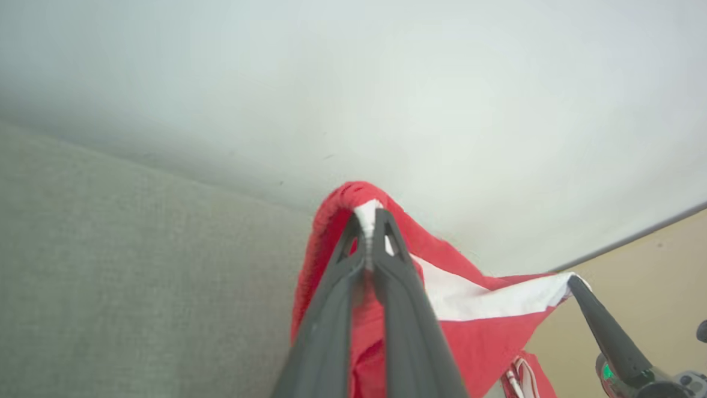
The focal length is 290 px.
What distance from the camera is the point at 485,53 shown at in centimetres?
38.8

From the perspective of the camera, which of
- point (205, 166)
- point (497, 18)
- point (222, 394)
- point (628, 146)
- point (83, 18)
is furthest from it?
point (628, 146)

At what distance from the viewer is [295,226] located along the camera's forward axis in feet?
1.194

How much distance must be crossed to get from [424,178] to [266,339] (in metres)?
0.408

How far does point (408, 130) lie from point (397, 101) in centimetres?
5.6

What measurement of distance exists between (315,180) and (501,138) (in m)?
0.340

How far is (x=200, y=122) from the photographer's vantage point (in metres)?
0.371

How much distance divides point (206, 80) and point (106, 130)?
13.8cm

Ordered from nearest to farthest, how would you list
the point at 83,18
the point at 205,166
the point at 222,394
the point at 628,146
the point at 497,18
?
the point at 222,394
the point at 83,18
the point at 497,18
the point at 205,166
the point at 628,146

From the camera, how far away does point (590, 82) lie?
45.5cm

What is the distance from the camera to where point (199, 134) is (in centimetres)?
38.2

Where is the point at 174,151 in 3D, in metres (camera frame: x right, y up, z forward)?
(-0.233, 0.061, 0.390)

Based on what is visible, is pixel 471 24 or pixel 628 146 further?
pixel 628 146

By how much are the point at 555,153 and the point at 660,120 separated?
0.240 metres

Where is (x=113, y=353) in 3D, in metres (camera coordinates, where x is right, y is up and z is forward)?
(-0.145, -0.094, 0.172)

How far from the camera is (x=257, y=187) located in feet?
1.553

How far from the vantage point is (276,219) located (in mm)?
346

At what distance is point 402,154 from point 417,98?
0.102 meters

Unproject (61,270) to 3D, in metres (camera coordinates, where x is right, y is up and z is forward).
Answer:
(-0.185, -0.045, 0.182)

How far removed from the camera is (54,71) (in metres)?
0.291

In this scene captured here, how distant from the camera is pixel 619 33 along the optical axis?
39.2 centimetres

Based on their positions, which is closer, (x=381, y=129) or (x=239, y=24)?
(x=239, y=24)

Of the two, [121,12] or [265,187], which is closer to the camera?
[121,12]
